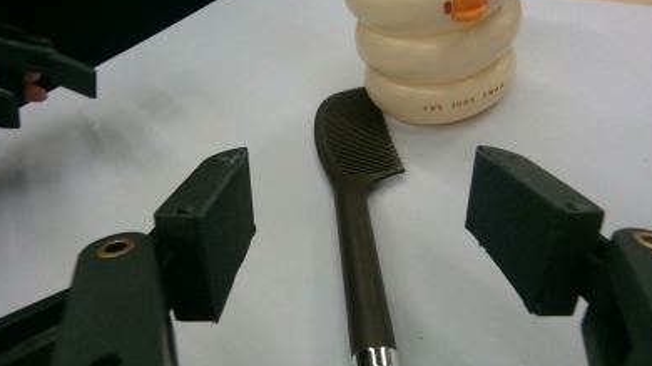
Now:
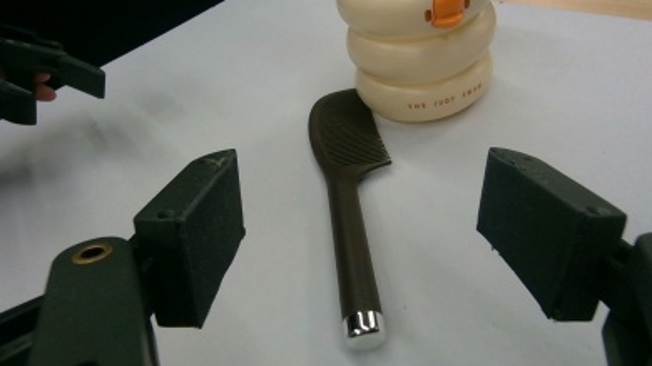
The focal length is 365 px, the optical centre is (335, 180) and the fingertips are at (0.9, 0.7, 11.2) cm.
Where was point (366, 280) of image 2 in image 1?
[378, 311]
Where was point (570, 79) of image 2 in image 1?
[601, 76]
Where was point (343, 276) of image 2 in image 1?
[352, 303]
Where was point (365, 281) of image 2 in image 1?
[377, 312]
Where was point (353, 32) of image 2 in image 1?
[362, 27]
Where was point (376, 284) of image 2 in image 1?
[390, 313]
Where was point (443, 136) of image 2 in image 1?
[462, 140]
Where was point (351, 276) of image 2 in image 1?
[361, 303]
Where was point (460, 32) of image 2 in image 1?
[482, 26]
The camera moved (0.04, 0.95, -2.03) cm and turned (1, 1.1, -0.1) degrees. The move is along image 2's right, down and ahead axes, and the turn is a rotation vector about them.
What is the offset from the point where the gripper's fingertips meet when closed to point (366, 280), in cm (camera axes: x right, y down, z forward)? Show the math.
Same point in image 1: (378, 311)
Lens distortion: small
Corrected for the turn = (378, 311) rotated by (-1, -1.1, 0.1) degrees = (371, 318)
Disparity in y = 318 − 280 = 38 px
Pixels from centre = 318 − 180 = 138 px
Depth = (focal length × move down − pixels from centre × move ahead) ÷ disparity = (365 × 0.95 − 138 × (-2.03)) ÷ 38 = (346.75 − (-280.14)) ÷ 38 = 626.89 ÷ 38 = 16.5 cm
Right of the camera = (x − centre x) × depth ÷ focal length = (366 − 335) × 16.5 ÷ 365 = 1.4 cm
Down from the camera = (y − centre y) × depth ÷ focal length = (280 − 180) × 16.5 ÷ 365 = 4.5 cm
From the fingertips = (right, down, depth) − fingertips = (1.4, 4.5, 16.5) − (0.9, 0.7, 11.2) = (0.5, 3.8, 5.3) cm
Is that point where the fingertips would close? no
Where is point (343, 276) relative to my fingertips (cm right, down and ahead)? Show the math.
Same point in image 1: (352, 303)
Lens distortion: small
Corrected for the turn = (352, 303) rotated by (-1, -1.1, 0.1) degrees = (345, 310)
Disparity in y = 310 − 276 = 34 px
Pixels from centre = 310 − 180 = 130 px
Depth = (focal length × move down − pixels from centre × move ahead) ÷ disparity = (365 × 0.95 − 130 × (-2.03)) ÷ 34 = (346.75 − (-263.9)) ÷ 34 = 610.65 ÷ 34 = 18.0 cm
Right of the camera = (x − centre x) × depth ÷ focal length = (343 − 335) × 18.0 ÷ 365 = 0.4 cm
Down from the camera = (y − centre y) × depth ÷ focal length = (276 − 180) × 18.0 ÷ 365 = 4.7 cm
From the fingertips = (right, down, depth) − fingertips = (0.4, 4.7, 18.0) − (0.9, 0.7, 11.2) = (-0.5, 4.0, 6.8) cm
Is that point where the fingertips would close? no
